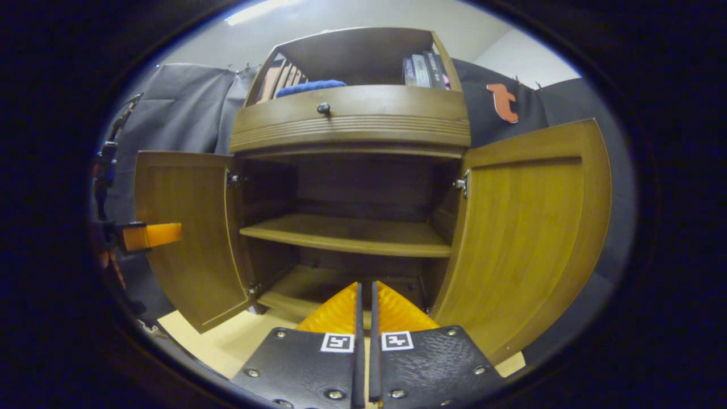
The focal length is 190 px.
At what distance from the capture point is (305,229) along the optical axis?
42.5cm

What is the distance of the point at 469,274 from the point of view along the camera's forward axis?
250 millimetres

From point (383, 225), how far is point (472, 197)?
0.899ft

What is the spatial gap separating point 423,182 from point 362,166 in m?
0.204

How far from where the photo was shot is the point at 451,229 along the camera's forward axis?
359 mm

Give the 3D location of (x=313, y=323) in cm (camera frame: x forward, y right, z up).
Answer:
(8.1, -2.9, -7.3)

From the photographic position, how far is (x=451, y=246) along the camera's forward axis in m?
0.341

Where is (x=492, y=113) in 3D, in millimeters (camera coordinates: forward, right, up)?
(586, 608, 517)

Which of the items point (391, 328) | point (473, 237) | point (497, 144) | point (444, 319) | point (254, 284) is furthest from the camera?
point (254, 284)

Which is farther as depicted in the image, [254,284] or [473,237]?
[254,284]

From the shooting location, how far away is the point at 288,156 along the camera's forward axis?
1.324 ft

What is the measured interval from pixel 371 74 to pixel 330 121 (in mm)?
596

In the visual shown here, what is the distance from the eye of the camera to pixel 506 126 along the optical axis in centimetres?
58.1

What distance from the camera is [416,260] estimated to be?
66.8 centimetres

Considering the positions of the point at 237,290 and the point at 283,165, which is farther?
the point at 283,165

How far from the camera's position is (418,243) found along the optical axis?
374mm

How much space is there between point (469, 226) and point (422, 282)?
17.43 inches
